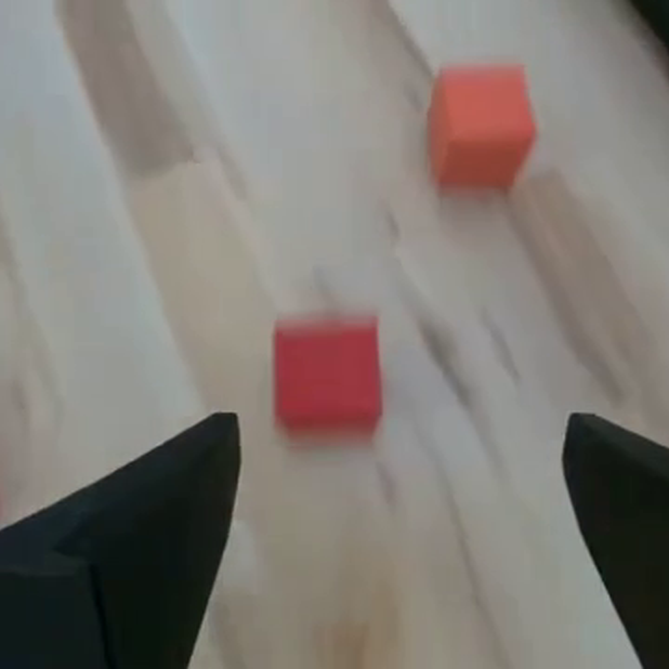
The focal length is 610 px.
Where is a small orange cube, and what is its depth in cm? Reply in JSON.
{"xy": [480, 110], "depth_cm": 20.3}
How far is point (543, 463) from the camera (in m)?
0.195
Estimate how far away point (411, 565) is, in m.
0.183
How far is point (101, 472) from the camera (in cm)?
19.1
